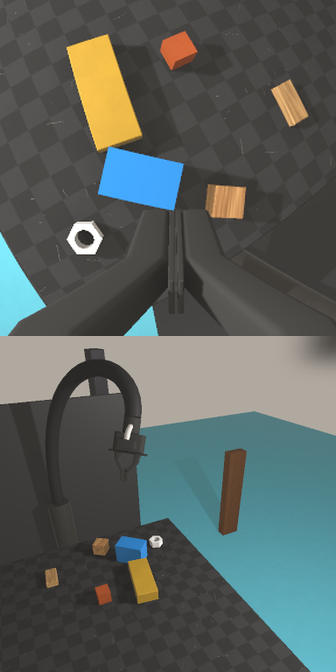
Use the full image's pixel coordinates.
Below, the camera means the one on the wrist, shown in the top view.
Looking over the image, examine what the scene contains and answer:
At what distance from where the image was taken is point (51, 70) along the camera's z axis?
13.82 inches

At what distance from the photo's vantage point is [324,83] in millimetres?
407

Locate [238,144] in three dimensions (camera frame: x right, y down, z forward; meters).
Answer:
(0.097, -0.032, 0.383)

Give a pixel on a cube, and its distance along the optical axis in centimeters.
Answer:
(225, 200), 33.9 centimeters

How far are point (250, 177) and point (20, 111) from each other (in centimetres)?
32.9

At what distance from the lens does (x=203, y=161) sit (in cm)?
37.6

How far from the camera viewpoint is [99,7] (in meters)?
0.361

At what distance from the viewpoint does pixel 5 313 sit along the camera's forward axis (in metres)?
1.191

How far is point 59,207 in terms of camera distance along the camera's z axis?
1.150ft

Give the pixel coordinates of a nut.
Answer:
(78,244)

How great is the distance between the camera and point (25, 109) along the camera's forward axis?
34.6 centimetres

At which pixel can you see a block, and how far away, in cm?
(140, 178), 30.3 cm

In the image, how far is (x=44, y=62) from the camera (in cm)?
35.0

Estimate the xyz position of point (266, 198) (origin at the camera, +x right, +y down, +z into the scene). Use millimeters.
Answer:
(139, 46, 387)
